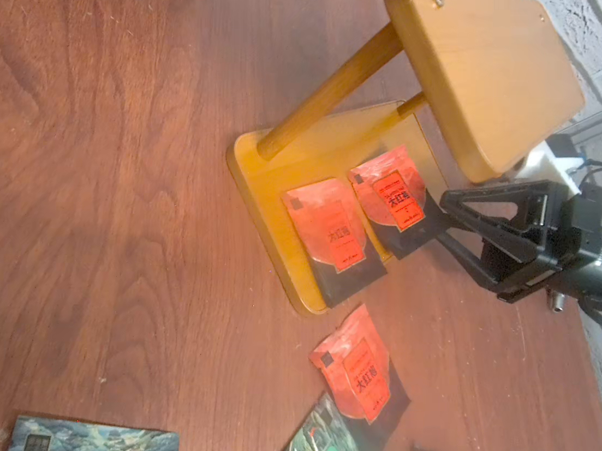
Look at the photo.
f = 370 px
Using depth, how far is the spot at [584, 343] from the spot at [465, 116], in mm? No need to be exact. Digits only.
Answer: 674
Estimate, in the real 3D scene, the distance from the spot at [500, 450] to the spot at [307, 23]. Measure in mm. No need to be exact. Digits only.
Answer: 459
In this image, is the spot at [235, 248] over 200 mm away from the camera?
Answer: Yep
